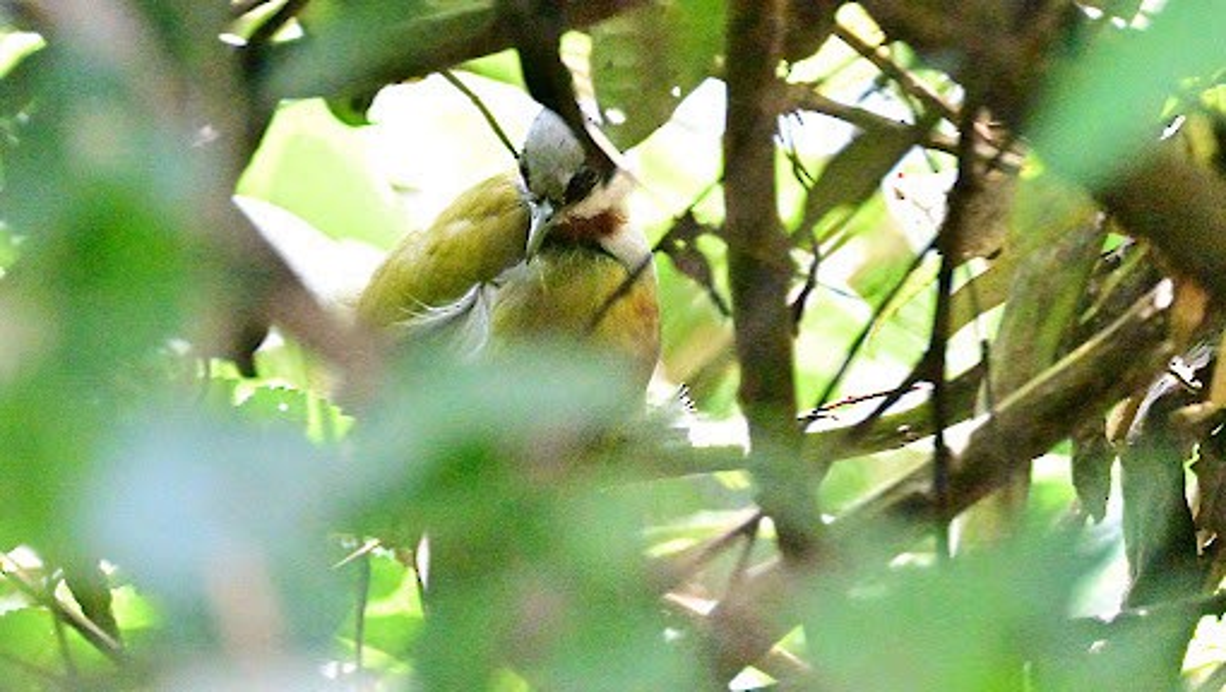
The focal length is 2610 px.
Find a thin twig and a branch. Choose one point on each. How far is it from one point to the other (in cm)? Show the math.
Thin twig: pixel (941, 315), depth ≈ 62.9 cm
Branch: pixel (969, 469), depth ≈ 65.0 cm
Difference across the image ≈ 3.9 cm
Depth difference = 65.0 - 62.9 = 2.1 cm
Total distance = √(difference across the image² + depth difference²) = √(3.9² + 2.1²) = 4.4 cm
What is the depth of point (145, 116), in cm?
50.9
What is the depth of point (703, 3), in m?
0.673
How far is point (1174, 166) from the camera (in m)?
0.663
